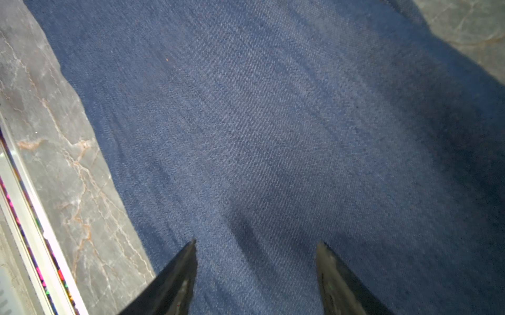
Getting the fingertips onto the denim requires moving 3 cm to the right, 5 cm up and 4 cm forward.
